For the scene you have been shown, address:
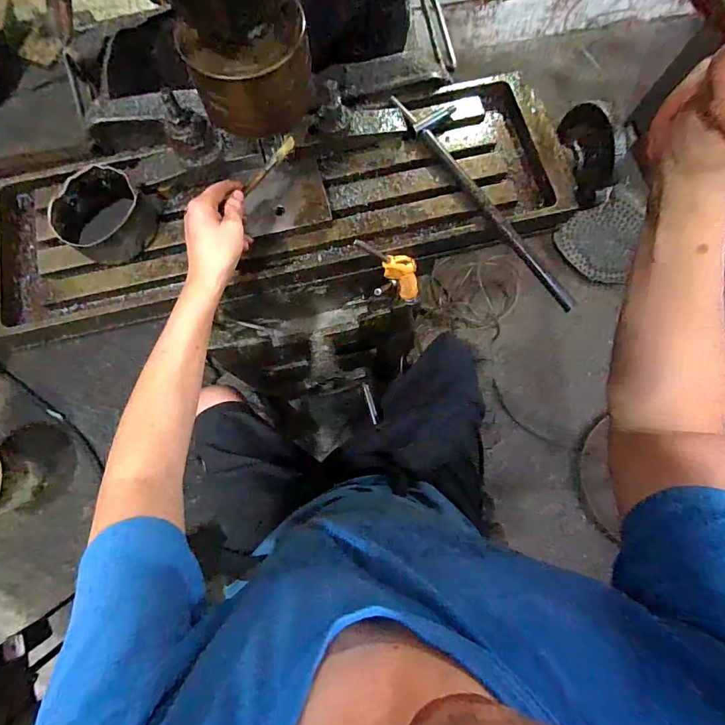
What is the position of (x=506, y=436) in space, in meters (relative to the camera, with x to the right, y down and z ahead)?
(0.489, 0.252, 1.397)

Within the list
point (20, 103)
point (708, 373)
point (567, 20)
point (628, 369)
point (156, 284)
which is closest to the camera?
point (708, 373)

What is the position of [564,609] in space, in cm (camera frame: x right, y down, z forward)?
(11.9, 14.7, 24.6)

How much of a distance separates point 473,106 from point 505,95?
6.2 centimetres

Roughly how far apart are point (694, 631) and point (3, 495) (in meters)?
1.45

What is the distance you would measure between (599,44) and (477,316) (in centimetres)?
145.5

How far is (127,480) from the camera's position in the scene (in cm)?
33.6

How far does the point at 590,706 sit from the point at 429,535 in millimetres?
175

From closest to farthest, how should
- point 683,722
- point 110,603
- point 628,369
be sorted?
point 683,722 < point 110,603 < point 628,369

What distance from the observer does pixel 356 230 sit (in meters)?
0.54

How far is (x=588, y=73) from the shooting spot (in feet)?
5.14

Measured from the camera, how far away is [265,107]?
41.4cm

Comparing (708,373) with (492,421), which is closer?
(708,373)

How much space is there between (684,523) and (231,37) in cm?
53.0

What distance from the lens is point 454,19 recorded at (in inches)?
61.73

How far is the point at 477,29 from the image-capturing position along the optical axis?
1.63 metres

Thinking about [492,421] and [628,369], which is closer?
[628,369]

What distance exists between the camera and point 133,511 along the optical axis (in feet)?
1.07

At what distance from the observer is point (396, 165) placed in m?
0.57

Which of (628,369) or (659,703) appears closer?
(659,703)

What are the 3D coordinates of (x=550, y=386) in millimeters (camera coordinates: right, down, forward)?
(598, 74, 1304)

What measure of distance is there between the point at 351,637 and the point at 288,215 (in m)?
0.46

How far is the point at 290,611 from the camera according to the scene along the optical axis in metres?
0.28
